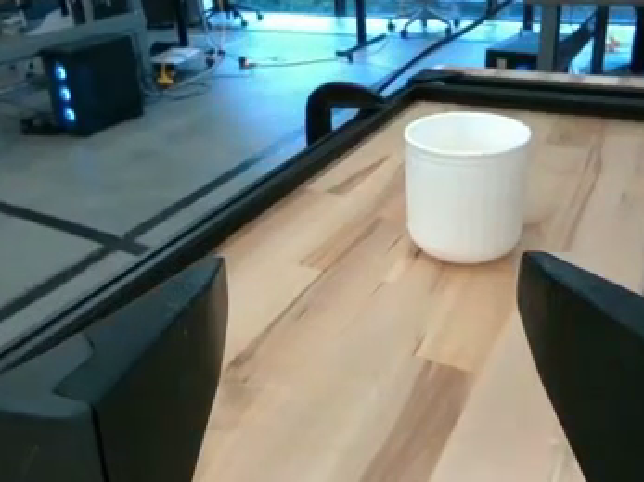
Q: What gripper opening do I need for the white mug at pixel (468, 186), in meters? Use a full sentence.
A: The real width of the white mug at pixel (468, 186) is roughly 0.082 meters.
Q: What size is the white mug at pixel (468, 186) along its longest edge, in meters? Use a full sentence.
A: The maximum extent of the white mug at pixel (468, 186) is roughly 0.116 meters.
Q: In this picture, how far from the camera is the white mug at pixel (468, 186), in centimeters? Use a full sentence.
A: The range from the camera to the white mug at pixel (468, 186) is 39.8 centimeters.
